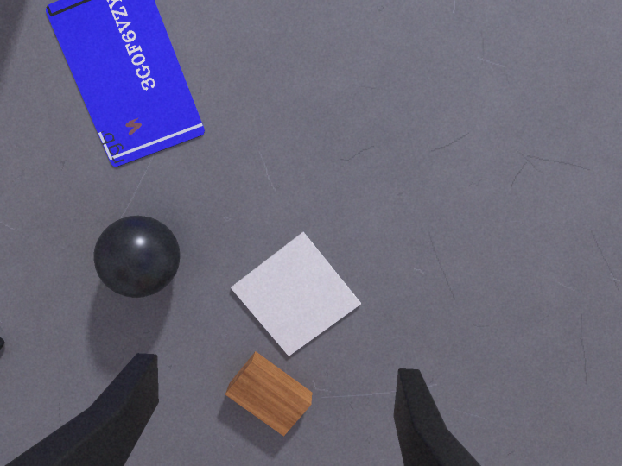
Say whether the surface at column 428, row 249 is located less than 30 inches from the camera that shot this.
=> yes
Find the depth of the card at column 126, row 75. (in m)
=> 0.268 meters
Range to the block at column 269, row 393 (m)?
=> 0.289 meters
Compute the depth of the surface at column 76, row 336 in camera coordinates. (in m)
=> 0.302 meters
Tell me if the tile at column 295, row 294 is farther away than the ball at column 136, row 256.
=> yes
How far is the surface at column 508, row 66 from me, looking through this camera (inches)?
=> 10.2 inches
